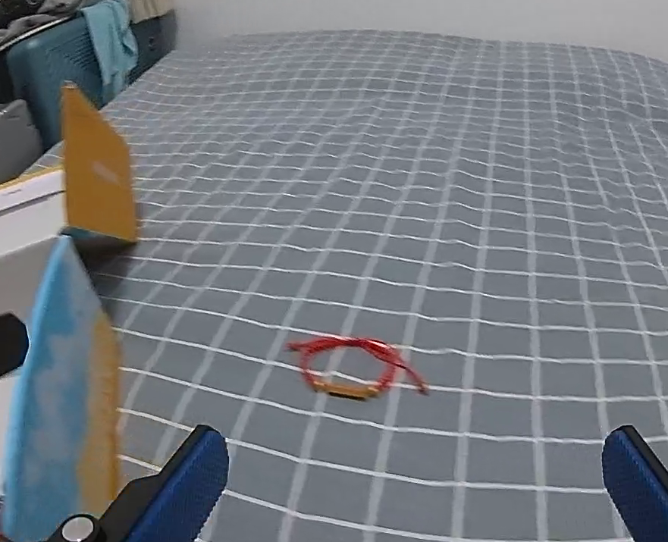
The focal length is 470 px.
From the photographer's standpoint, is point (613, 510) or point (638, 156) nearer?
point (613, 510)

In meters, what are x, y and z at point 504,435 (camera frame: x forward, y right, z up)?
(0.273, 0.107, -0.106)

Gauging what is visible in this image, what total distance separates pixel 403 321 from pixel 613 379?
0.563ft

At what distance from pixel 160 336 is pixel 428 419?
232 millimetres

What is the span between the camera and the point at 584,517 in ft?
0.709

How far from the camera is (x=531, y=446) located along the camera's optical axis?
0.263m

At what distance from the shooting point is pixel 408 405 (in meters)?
0.304

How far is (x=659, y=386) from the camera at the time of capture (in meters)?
0.279

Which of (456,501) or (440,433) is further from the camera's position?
(440,433)

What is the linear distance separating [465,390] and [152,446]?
22.5 cm

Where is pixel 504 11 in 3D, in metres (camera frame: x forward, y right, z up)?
(0.909, 0.363, 0.609)

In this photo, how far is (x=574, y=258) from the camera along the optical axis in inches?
16.52

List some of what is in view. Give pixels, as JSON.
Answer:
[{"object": "red cord bracelet", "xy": [359, 371]}]

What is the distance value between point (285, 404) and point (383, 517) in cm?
10.7

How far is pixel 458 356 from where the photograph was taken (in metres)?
0.334

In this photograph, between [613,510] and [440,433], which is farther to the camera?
[440,433]

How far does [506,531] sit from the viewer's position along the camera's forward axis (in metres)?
0.221

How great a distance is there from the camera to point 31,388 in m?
0.203
